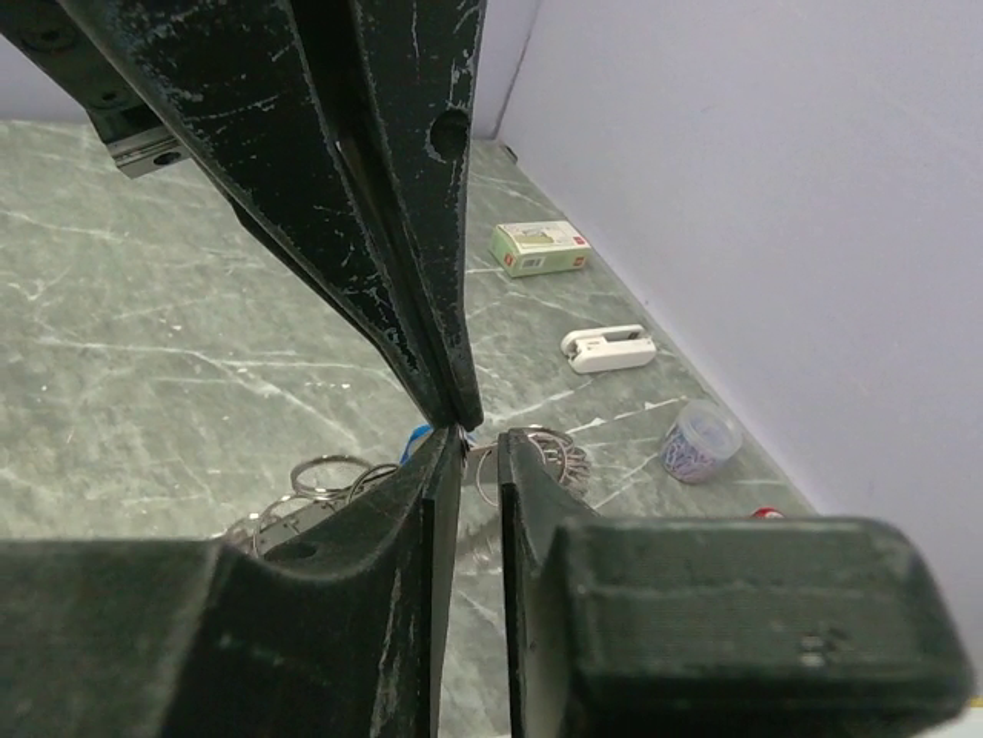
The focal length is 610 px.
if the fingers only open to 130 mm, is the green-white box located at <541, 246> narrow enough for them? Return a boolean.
True
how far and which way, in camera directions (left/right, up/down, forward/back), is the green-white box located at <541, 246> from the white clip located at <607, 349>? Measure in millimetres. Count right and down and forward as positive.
-63, -119, +73
